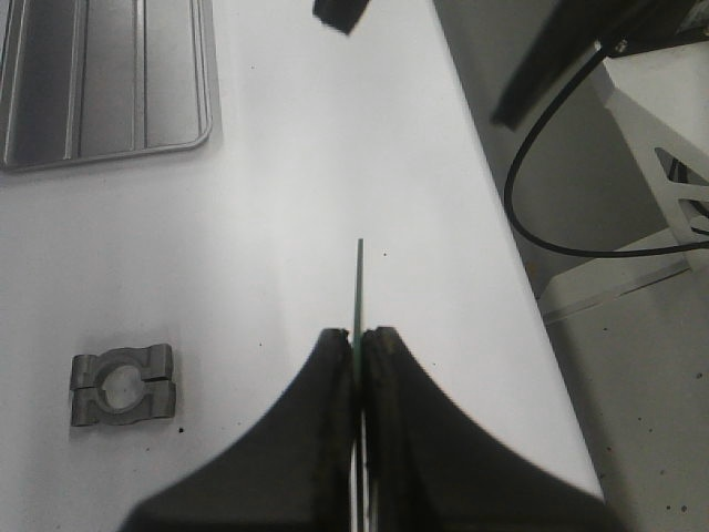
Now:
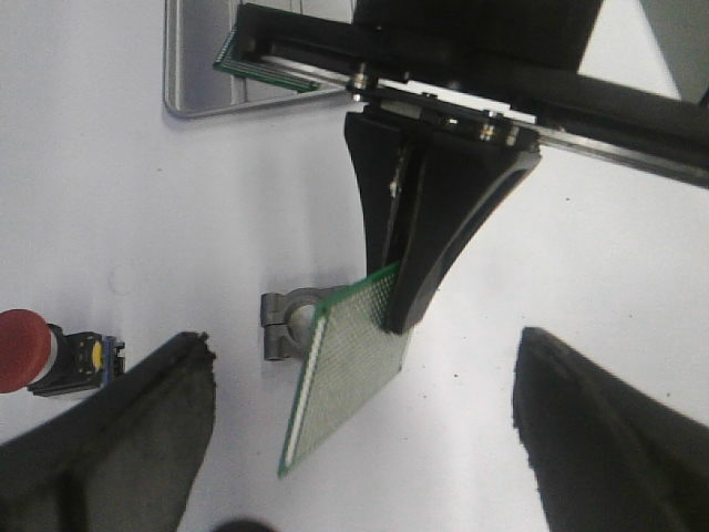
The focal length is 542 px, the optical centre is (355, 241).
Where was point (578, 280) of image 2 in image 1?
hidden
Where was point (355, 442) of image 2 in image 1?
hidden
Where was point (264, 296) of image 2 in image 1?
[76, 358]
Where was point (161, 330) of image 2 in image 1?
out of view
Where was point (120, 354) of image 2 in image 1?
out of view
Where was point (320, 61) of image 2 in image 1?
moved
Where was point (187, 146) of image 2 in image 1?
[11, 201]
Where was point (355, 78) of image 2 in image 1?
moved
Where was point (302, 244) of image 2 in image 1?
[124, 302]
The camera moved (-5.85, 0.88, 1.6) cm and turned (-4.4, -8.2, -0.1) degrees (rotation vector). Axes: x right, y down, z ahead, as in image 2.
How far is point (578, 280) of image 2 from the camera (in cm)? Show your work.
Same point in image 1: hidden, so can't triangulate
Estimated depth ≈ 30.2 cm
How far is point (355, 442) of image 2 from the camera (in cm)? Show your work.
Same point in image 1: hidden, so can't triangulate
Estimated depth ≈ 28.8 cm
